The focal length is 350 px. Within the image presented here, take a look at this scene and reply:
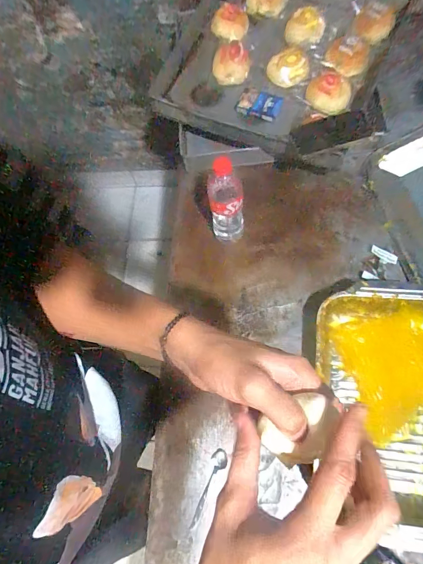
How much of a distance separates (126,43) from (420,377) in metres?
1.249

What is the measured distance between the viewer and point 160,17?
103.6 centimetres

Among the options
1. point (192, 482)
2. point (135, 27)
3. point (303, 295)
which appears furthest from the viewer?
point (135, 27)

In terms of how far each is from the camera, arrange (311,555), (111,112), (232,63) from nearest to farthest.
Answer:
(311,555)
(232,63)
(111,112)

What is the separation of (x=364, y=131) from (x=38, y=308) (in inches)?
27.38

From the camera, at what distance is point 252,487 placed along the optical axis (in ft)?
0.749

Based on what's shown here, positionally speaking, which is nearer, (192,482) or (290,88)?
(192,482)

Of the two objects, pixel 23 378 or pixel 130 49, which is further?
pixel 130 49

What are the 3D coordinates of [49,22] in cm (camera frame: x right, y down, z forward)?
(-48.7, -76.9, 111.6)

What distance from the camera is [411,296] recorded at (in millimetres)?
654

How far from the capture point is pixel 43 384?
288 mm

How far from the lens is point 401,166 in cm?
81.9

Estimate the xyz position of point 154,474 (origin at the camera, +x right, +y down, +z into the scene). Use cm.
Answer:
(-11.1, 37.5, 62.9)

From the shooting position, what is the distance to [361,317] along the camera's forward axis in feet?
2.302

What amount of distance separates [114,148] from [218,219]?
0.937 meters

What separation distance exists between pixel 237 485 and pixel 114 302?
206mm

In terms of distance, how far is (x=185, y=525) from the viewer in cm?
59.1

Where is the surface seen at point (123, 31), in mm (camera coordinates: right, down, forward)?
(-272, -759, 1145)

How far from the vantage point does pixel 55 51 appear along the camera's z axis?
1.197 m

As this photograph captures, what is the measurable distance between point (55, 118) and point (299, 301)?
4.152ft

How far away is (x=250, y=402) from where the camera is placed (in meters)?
0.242

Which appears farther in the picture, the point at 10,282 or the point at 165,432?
the point at 165,432

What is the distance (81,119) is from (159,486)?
1352 mm
